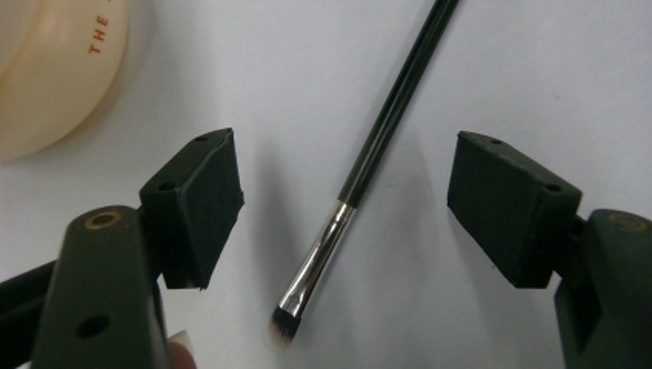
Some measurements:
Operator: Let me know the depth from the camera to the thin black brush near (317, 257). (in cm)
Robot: Approx. 11 centimeters
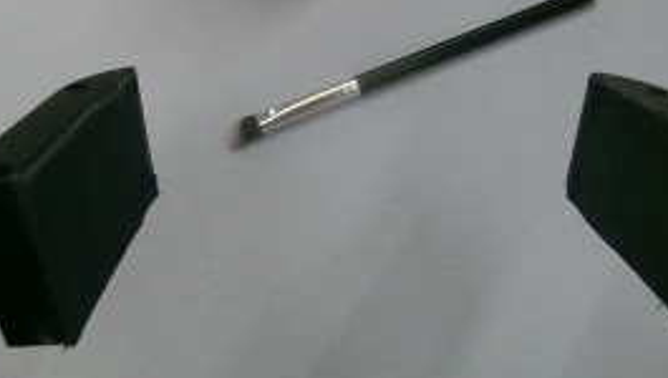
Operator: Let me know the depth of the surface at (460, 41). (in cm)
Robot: Approx. 21 centimeters
